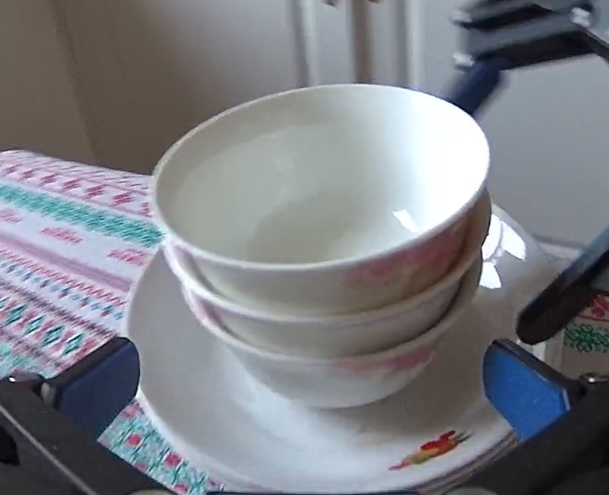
[request] is the spot at column 237, row 273 closer than 0.09 m to the camera
Reply YES or NO.
[reply] NO
[request] is the spot at column 92, row 347 closer than 0.45 m to the camera
Reply YES or NO.
[reply] YES
[request] is the spot at column 271, row 454 closer than 0.09 m to the camera
Reply YES or NO.
[reply] NO
[request] is the spot at column 88, row 454 closer than 0.04 m to the camera
Reply YES or NO.
[reply] NO
[request] is the spot at column 435, row 181 closer than 0.13 m to the camera
Reply YES or NO.
[reply] NO
[request] is the spot at column 604, row 423 closer than 0.037 m to the camera
Reply YES or NO.
[reply] NO
[request] The spot at column 604, row 423 to the spot at column 429, row 481, how far (m)?
[reply] 0.087
